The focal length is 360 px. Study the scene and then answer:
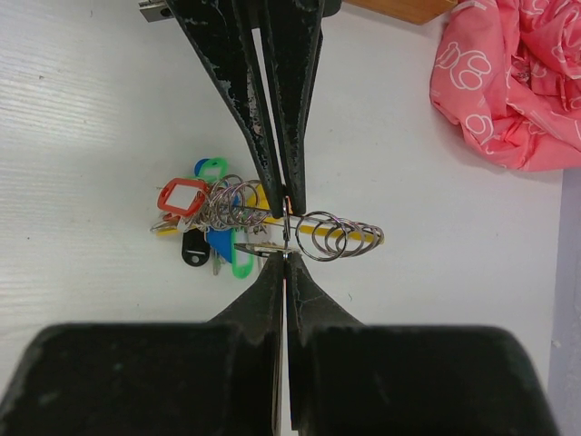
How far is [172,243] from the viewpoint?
277 millimetres

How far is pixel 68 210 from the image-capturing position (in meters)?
0.245

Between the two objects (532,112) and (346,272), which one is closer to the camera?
(346,272)

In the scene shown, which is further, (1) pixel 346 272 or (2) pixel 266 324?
(1) pixel 346 272

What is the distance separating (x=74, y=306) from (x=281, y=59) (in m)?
0.237

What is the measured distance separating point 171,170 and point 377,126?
21.4cm

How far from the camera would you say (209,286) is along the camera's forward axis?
29.2 cm

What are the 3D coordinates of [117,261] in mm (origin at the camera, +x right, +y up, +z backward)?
(-127, -31, -260)

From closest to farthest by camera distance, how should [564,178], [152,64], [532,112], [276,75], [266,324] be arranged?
[266,324], [276,75], [152,64], [532,112], [564,178]

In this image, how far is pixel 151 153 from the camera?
268 millimetres

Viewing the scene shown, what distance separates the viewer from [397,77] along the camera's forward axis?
0.380 m

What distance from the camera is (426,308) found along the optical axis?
409 millimetres

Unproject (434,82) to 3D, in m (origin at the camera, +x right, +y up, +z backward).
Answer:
(0.163, 0.155, -0.398)

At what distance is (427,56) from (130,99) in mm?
323

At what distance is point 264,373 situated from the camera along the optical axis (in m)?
0.050

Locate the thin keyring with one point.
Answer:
(288, 232)

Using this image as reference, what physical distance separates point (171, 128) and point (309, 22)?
8.14 inches

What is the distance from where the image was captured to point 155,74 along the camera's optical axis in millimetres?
268
